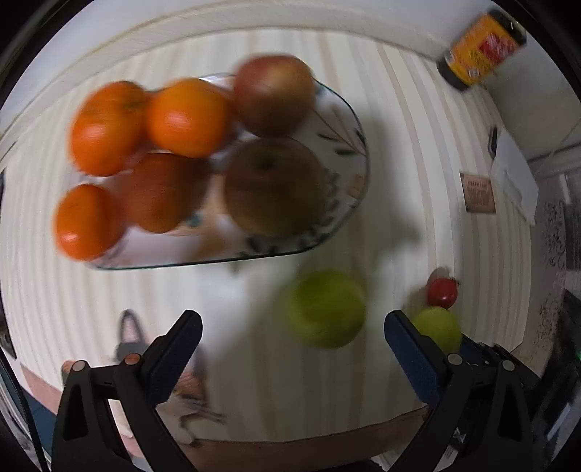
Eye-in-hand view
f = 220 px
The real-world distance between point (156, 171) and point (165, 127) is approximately 1.1 inches.
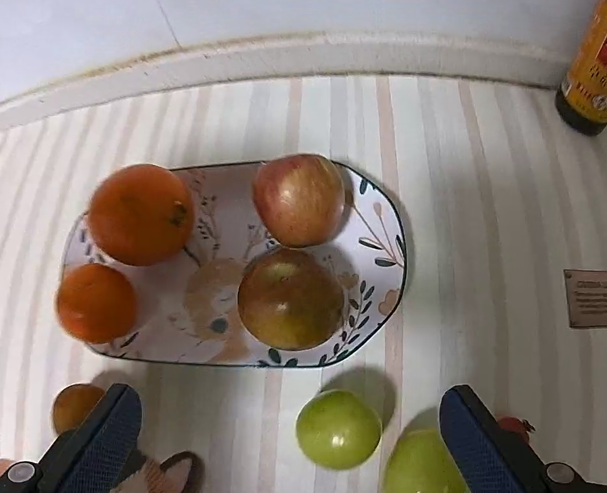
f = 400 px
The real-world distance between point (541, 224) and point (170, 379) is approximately 12.7 inches.
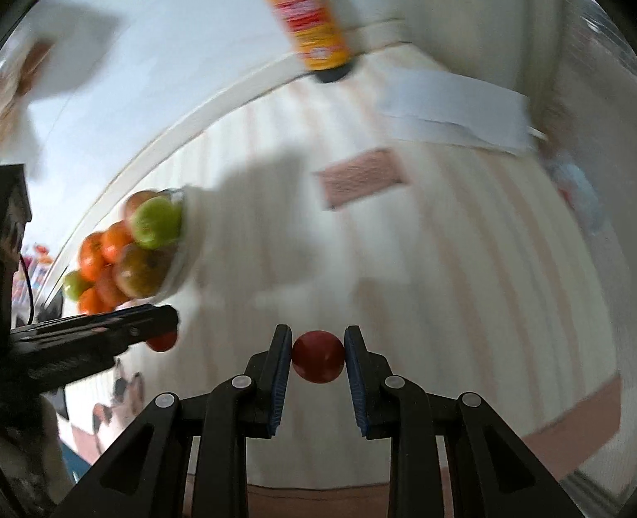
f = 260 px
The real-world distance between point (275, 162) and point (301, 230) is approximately 3.6 inches.
